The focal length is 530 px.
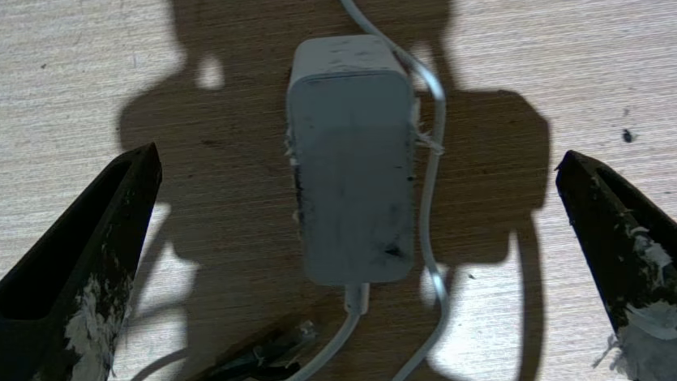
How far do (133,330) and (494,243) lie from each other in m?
0.132

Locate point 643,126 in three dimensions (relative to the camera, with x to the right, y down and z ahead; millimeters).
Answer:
(103, -22, 182)

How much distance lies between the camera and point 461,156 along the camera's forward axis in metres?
0.183

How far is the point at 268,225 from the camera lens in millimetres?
181

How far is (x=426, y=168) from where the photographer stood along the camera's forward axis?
0.596 ft

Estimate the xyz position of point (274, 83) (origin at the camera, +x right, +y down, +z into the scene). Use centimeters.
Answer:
(-2.2, -3.6, 17.4)

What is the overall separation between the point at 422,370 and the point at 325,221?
9.3cm

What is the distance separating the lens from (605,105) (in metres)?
0.181

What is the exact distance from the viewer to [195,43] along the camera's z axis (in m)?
0.171

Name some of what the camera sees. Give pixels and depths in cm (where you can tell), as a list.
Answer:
- ethernet cable [274, 348]
- adapter [352, 164]: 12.3 cm

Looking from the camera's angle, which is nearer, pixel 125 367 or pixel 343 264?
pixel 343 264

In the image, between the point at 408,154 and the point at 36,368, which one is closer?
the point at 36,368

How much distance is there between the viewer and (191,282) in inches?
7.20

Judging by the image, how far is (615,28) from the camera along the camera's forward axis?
0.178 meters

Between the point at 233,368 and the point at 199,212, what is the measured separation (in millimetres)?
56

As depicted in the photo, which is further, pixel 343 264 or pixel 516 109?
pixel 516 109

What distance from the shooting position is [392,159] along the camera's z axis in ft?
0.405
